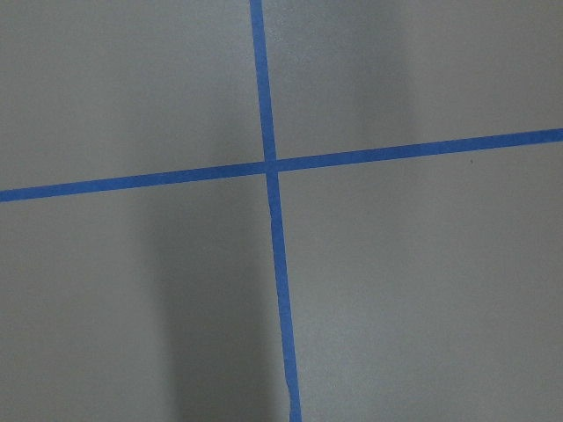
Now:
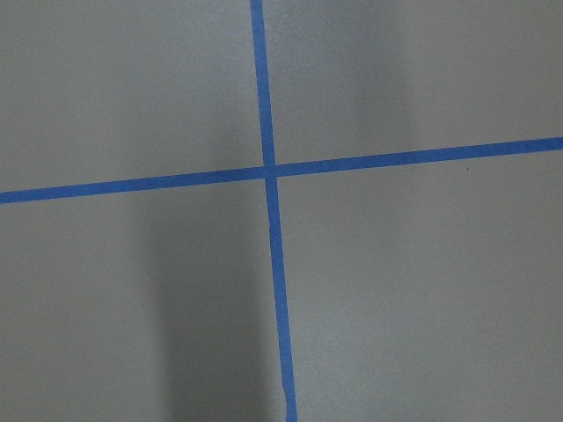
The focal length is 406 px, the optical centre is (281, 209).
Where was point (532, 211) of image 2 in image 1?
[537, 203]
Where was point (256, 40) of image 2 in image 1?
[255, 34]
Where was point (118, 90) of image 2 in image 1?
[117, 86]
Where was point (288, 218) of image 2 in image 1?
[290, 213]
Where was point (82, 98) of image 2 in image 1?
[81, 95]
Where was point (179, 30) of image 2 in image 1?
[178, 24]
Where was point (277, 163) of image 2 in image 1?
[278, 157]
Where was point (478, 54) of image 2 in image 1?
[481, 45]
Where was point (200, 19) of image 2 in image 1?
[198, 13]
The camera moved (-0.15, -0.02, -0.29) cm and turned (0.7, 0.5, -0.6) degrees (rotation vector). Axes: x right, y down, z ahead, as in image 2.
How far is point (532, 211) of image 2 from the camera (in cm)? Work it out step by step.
Same point in image 1: (537, 203)
Lens distortion: small
Corrected for the turn = (537, 203) rotated by (-0.7, -0.5, 0.6) degrees = (532, 211)
Disparity in x = 532 - 532 = 0 px, too small to triangulate
Depth ≈ 32.5 cm
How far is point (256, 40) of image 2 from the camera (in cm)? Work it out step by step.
Same point in image 1: (255, 34)
Lens distortion: small
Corrected for the turn = (255, 34) rotated by (-0.7, -0.5, 0.6) degrees = (253, 39)
Disparity in x = 253 - 256 = -3 px, too small to triangulate
Depth ≈ 34.1 cm
